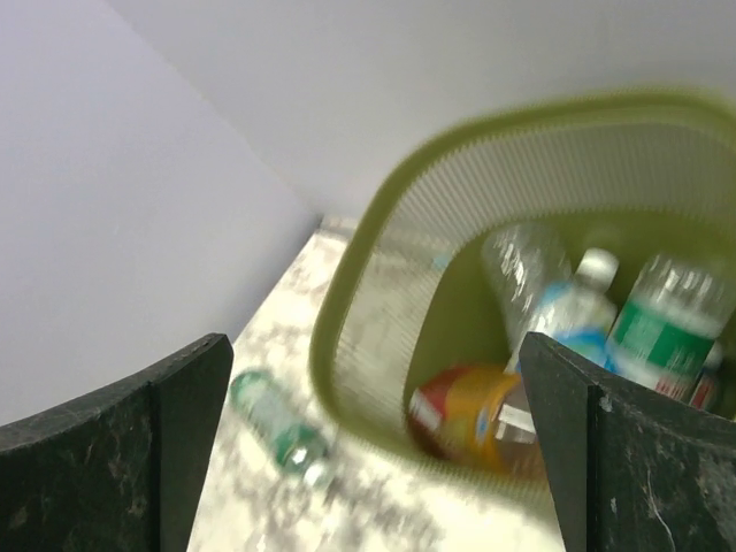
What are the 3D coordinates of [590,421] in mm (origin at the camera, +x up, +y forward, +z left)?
(-28, 94, -44)

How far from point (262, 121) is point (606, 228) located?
1.747 feet

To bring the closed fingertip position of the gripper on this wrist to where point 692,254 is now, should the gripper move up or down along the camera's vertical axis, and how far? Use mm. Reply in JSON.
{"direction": "up", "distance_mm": 34}

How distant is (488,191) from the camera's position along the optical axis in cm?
40.1

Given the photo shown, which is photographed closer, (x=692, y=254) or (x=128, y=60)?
(x=692, y=254)

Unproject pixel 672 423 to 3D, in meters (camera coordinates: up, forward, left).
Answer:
(-0.023, 0.075, -0.048)

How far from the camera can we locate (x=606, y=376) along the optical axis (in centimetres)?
10.1

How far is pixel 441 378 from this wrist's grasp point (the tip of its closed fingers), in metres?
0.212

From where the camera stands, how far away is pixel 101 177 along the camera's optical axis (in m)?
0.732

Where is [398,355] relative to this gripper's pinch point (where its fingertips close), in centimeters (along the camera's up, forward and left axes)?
(-4.0, 22.3, -2.2)

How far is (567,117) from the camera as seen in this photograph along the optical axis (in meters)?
0.333

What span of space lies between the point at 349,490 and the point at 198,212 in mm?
503

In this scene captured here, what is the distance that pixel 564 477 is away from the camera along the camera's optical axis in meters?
0.110

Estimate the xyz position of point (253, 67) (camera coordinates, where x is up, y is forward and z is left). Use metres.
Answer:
(0.256, 0.618, 0.139)

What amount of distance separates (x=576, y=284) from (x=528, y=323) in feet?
0.162

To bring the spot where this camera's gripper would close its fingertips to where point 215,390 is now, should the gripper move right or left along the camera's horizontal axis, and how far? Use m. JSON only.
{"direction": "left", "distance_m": 0.043}

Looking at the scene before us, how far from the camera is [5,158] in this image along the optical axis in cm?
65.7

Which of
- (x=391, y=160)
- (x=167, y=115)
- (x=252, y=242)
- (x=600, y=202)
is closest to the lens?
(x=600, y=202)

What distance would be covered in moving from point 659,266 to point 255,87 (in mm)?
535

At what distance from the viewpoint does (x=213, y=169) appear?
83.4 cm

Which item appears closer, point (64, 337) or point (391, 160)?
point (391, 160)

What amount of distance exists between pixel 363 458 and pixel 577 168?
42.1cm

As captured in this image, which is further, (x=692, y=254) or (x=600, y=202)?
(x=600, y=202)

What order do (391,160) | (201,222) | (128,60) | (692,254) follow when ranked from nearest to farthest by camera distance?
(692,254) → (391,160) → (128,60) → (201,222)

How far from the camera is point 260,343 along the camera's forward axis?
0.840 m

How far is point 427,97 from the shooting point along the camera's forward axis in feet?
1.524

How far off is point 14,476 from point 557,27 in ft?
1.171
